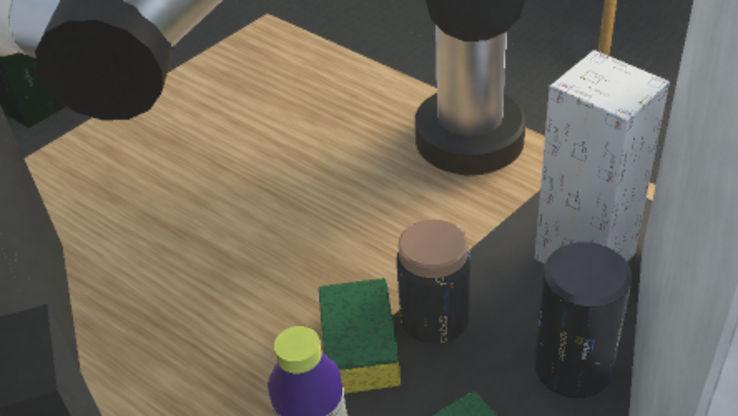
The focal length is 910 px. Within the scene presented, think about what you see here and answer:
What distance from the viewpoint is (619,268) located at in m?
0.66

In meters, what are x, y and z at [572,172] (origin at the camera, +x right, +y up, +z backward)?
(0.169, 0.030, -0.742)

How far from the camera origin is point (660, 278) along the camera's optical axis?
59.9cm

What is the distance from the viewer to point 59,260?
72.9cm

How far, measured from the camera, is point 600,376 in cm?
70.5

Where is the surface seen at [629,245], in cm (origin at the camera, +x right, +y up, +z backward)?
(23.8, -3.4, -81.0)

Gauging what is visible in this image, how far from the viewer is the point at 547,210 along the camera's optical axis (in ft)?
2.59

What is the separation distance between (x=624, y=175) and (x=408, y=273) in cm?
19.2

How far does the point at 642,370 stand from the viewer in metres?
0.64

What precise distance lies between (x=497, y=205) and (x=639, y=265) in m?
0.15

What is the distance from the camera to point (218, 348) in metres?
0.79

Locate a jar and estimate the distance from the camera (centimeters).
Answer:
(434, 280), 72.0 centimeters

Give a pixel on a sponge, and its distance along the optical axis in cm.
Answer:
(359,333), 74.2 cm

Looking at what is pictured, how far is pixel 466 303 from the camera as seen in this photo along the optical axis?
0.76 m
